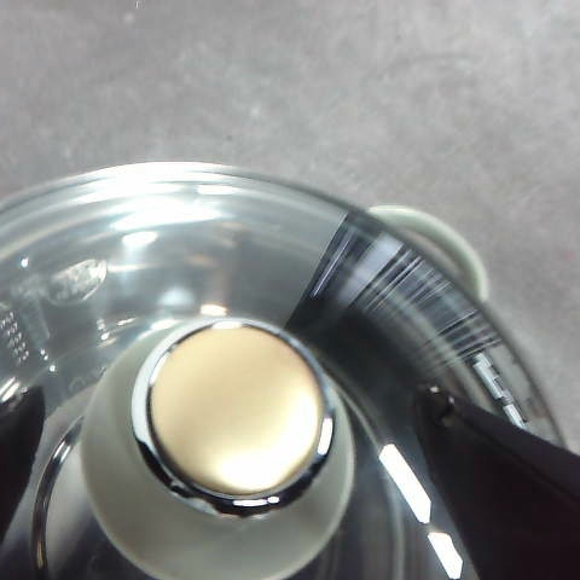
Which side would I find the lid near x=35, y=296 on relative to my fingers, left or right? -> left
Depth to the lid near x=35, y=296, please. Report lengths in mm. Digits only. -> 210
